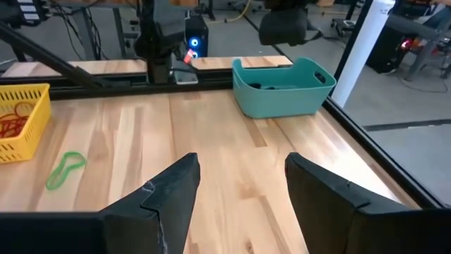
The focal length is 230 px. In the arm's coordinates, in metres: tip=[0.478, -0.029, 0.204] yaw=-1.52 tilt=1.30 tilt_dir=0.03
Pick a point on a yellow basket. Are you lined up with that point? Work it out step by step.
Yellow basket: pixel (17, 147)
Going straight down, the gripper lands: below the image
Error right in the image ≈ -0.294 m
Error up in the image ≈ 0.166 m
Image right, in the arm's axes = (cos(yaw), sin(yaw)) = (cos(-1.52), sin(-1.52)) = (0.051, -0.999)
Image up, in the arm's axes = (-sin(yaw), cos(yaw)) = (0.999, 0.051)
Move = error right × image right + error up × image up = -0.294 × (0.051, -0.999) + 0.166 × (0.999, 0.051) = (0.151, 0.302) m
New position = tip + move = (0.478, -0.029) + (0.151, 0.302) = (0.629, 0.273) m
Length of the move = √(0.151² + 0.302²) = 0.338 m
Lined up (within 0.02 m)? 0.338 ≥ 0.02, so no
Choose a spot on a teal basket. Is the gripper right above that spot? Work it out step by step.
Teal basket: pixel (289, 91)
Going straight down, the gripper lands: below the image
Error right in the image ≈ 0.121 m
Error up in the image ≈ 0.310 m
Image right, in the arm's axes = (cos(yaw), sin(yaw)) = (cos(-1.52), sin(-1.52)) = (0.051, -0.999)
Image up, in the arm's axes = (-sin(yaw), cos(yaw)) = (0.999, 0.051)
Move = error right × image right + error up × image up = 0.121 × (0.051, -0.999) + 0.310 × (0.999, 0.051) = (0.316, -0.105) m
New position = tip + move = (0.478, -0.029) + (0.316, -0.105) = (0.794, -0.134) m
Length of the move = √(0.316² + (-0.105)²) = 0.333 m
Lined up (within 0.02 m)? 0.333 ≥ 0.02, so no
